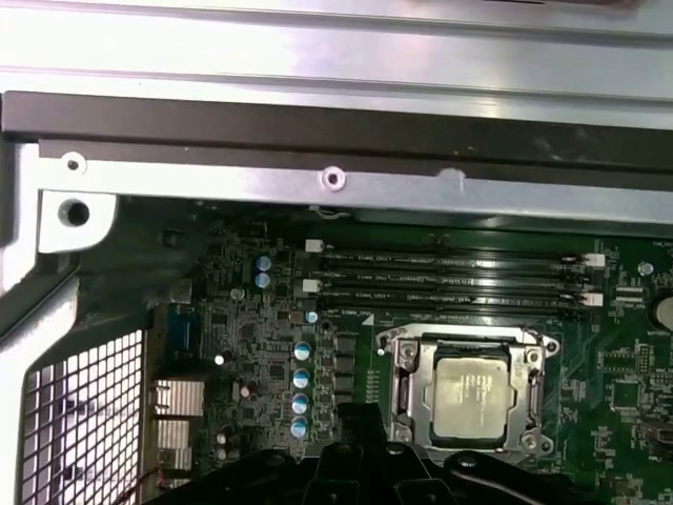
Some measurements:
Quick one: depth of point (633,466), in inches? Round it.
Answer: ~9 inches.
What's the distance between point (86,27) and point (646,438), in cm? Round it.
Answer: ~40 centimetres.
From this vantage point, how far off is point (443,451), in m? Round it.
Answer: ~0.22 metres.
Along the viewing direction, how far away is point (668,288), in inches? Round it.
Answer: ~9 inches.
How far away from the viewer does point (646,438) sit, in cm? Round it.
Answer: ~23 centimetres.
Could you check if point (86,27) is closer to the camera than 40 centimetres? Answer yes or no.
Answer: Yes.
